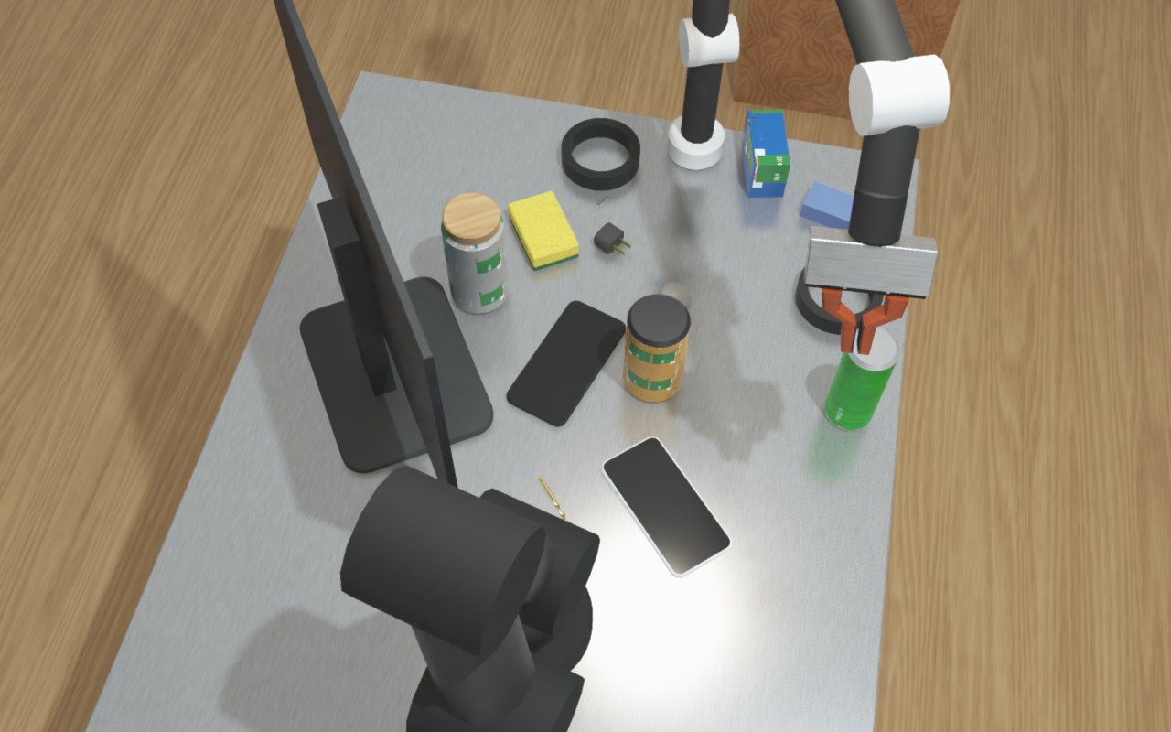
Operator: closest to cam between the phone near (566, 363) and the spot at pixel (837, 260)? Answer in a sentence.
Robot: The nearer one is the spot at pixel (837, 260).
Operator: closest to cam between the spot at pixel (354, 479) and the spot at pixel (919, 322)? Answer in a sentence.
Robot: The nearer one is the spot at pixel (354, 479).
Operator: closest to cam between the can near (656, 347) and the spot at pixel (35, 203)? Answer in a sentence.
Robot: The nearer one is the can near (656, 347).
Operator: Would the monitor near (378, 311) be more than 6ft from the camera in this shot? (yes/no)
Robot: no
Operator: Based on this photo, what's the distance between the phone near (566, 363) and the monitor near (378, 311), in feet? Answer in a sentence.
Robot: It's about 0.8ft.
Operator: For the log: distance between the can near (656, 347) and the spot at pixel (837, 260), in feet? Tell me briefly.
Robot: Close to 1.0ft.
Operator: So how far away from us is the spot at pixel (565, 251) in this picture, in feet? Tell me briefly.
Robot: About 4.6ft from the camera.
